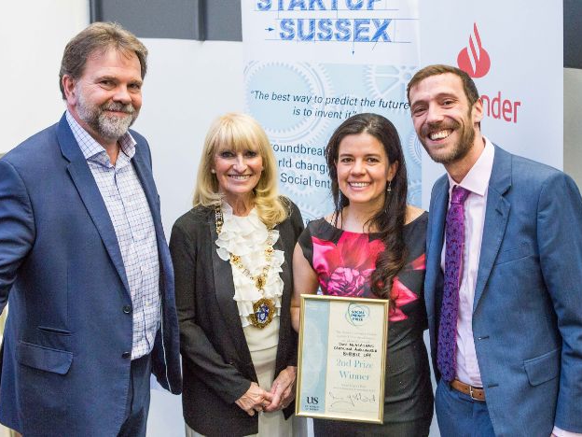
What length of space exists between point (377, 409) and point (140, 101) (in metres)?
1.38

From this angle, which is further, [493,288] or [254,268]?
[254,268]

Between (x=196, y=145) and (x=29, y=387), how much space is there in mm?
2073

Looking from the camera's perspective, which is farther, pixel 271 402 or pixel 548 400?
pixel 271 402

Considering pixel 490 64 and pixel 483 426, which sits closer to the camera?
pixel 483 426

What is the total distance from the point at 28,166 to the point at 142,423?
3.62 feet

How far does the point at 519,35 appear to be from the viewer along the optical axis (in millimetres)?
3055

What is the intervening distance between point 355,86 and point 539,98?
93cm

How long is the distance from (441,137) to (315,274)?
2.43 feet

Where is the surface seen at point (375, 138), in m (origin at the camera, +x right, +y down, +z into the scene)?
(0.30, -0.29, 2.85)

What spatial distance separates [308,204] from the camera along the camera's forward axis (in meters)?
3.92

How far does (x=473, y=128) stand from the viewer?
103 inches

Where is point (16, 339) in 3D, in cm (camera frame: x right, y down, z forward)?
(-95, 42, 274)

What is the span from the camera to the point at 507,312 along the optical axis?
99.3 inches

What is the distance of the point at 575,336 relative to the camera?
97.1 inches

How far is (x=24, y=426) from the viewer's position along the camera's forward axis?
2.80m

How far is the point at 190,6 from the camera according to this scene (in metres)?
4.48

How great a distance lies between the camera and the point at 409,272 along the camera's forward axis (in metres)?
2.82

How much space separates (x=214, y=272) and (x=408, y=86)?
1004 mm

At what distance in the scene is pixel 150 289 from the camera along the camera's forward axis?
2.86 meters

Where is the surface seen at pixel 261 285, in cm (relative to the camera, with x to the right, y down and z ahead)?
(-11, 26, 303)
